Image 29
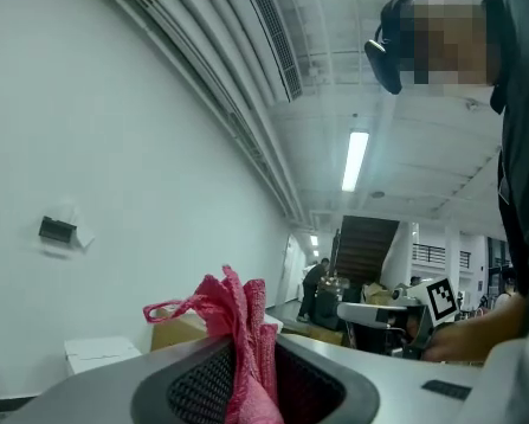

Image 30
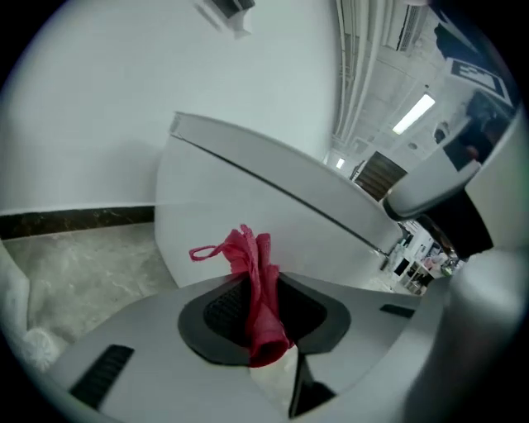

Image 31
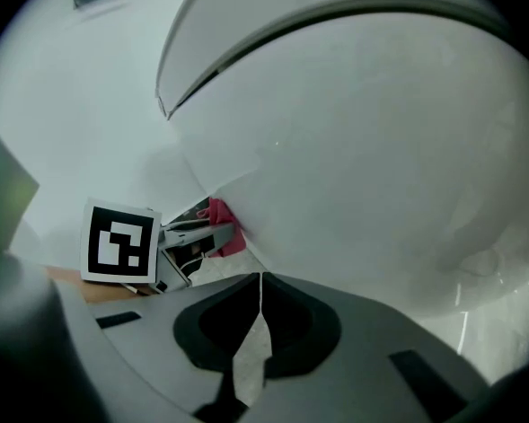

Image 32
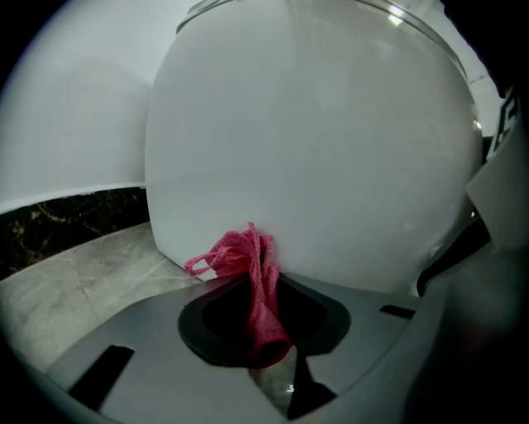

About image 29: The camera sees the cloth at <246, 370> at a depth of 7 centimeters.
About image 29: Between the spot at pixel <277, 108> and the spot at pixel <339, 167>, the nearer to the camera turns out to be the spot at pixel <277, 108>.
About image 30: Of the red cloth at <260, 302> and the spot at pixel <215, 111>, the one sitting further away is the spot at pixel <215, 111>.
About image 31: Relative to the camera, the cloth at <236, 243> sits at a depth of 24 centimeters.
